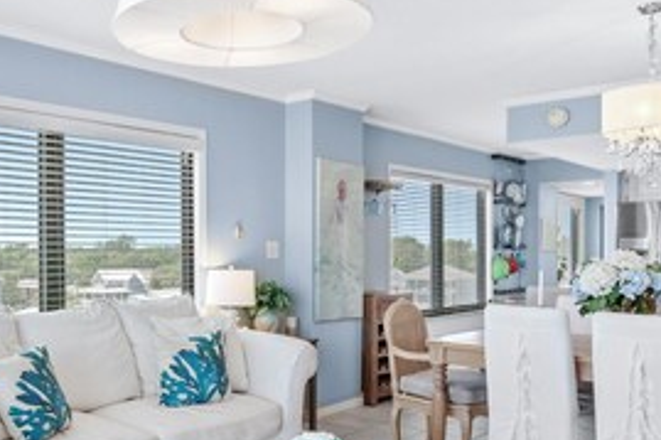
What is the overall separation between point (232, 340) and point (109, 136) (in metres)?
1.45

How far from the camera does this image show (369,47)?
425 centimetres

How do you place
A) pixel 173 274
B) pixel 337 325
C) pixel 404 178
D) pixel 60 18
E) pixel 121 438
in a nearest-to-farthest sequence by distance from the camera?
1. pixel 121 438
2. pixel 60 18
3. pixel 173 274
4. pixel 337 325
5. pixel 404 178

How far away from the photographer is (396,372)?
4.46m

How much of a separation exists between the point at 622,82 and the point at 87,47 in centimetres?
366

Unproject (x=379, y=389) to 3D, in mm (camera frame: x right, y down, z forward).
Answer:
(365, 1402, 5970)

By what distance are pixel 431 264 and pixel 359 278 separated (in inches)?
77.7

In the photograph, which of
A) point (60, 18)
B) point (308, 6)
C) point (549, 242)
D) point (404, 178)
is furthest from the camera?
point (549, 242)

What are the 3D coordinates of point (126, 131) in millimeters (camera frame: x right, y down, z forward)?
(-1274, -548, 4279)

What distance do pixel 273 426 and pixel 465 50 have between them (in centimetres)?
243

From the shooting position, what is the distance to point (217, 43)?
6.69ft

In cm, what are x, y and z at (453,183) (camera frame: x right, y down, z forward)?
(122, -37, 790)

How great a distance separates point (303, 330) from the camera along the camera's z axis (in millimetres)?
5370

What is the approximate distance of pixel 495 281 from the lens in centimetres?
864

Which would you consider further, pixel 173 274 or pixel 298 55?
pixel 173 274

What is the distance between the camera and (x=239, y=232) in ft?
16.5

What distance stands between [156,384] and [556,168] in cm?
688

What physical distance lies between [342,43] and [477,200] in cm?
666

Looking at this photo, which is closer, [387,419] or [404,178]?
[387,419]

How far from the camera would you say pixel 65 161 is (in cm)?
398

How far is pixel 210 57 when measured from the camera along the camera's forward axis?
6.83 feet

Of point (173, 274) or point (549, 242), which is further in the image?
point (549, 242)

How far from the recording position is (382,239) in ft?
21.6
